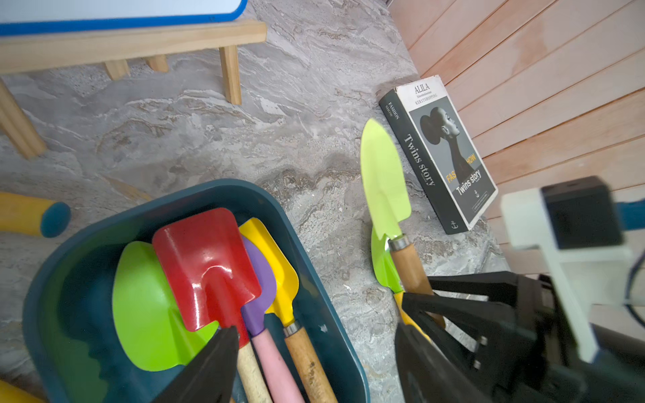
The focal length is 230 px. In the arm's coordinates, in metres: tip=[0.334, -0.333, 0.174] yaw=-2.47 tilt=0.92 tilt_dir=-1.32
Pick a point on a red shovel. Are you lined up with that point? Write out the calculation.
Red shovel: pixel (198, 245)
Going straight down, the gripper lands at: (243, 311)
Offset right in the image ~ -0.048 m
Offset up in the image ~ 0.051 m
Image right, in the arm's axes = (cos(yaw), sin(yaw)) = (cos(-2.47), sin(-2.47)) = (-0.783, -0.622)
Image up, in the arm's axes = (-sin(yaw), cos(yaw)) = (0.622, -0.783)
Move = offset right * image right + offset up * image up = -0.048 * (-0.783, -0.622) + 0.051 * (0.622, -0.783) = (0.069, -0.010) m
Target = tip + move = (0.334, -0.333) + (0.069, -0.010) = (0.403, -0.343) m
Length of the move = sqrt(0.069**2 + (-0.010)**2) = 0.070 m
Lined up (within 0.02 m)? 0.070 >= 0.02, so no
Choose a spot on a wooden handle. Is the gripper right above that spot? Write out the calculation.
Wooden handle: pixel (319, 389)
Going straight down, the gripper lands at: (243, 311)
Offset right in the image ~ 0.068 m
Offset up in the image ~ -0.062 m
Image right, in the arm's axes = (cos(yaw), sin(yaw)) = (cos(-2.47), sin(-2.47)) = (-0.783, -0.622)
Image up, in the arm's axes = (-sin(yaw), cos(yaw)) = (0.622, -0.783)
Move = offset right * image right + offset up * image up = 0.068 * (-0.783, -0.622) + (-0.062) * (0.622, -0.783) = (-0.092, 0.006) m
Target = tip + move = (0.334, -0.333) + (-0.092, 0.006) = (0.242, -0.327) m
Length of the move = sqrt((-0.092)**2 + 0.006**2) = 0.092 m
Lined up (within 0.02 m)? 0.092 >= 0.02, so no
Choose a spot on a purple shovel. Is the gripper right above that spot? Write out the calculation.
Purple shovel: pixel (272, 361)
Going straight down, the gripper lands at: (243, 311)
Offset right in the image ~ 0.030 m
Offset up in the image ~ -0.041 m
Image right, in the arm's axes = (cos(yaw), sin(yaw)) = (cos(-2.47), sin(-2.47)) = (-0.783, -0.622)
Image up, in the arm's axes = (-sin(yaw), cos(yaw)) = (0.622, -0.783)
Move = offset right * image right + offset up * image up = 0.030 * (-0.783, -0.622) + (-0.041) * (0.622, -0.783) = (-0.049, 0.013) m
Target = tip + move = (0.334, -0.333) + (-0.049, 0.013) = (0.285, -0.320) m
Length of the move = sqrt((-0.049)**2 + 0.013**2) = 0.051 m
Lined up (within 0.02 m)? 0.051 >= 0.02, so no
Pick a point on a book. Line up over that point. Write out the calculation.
Book: pixel (417, 106)
Going straight down, the gripper lands at: (243, 311)
Offset right in the image ~ 0.275 m
Offset up in the image ~ 0.318 m
Image right, in the arm's axes = (cos(yaw), sin(yaw)) = (cos(-2.47), sin(-2.47)) = (-0.783, -0.622)
Image up, in the arm's axes = (-sin(yaw), cos(yaw)) = (0.622, -0.783)
Move = offset right * image right + offset up * image up = 0.275 * (-0.783, -0.622) + 0.318 * (0.622, -0.783) = (-0.018, -0.420) m
Target = tip + move = (0.334, -0.333) + (-0.018, -0.420) = (0.316, -0.753) m
Length of the move = sqrt((-0.018)**2 + (-0.420)**2) = 0.420 m
Already lined up (within 0.02 m)? 0.420 >= 0.02, so no
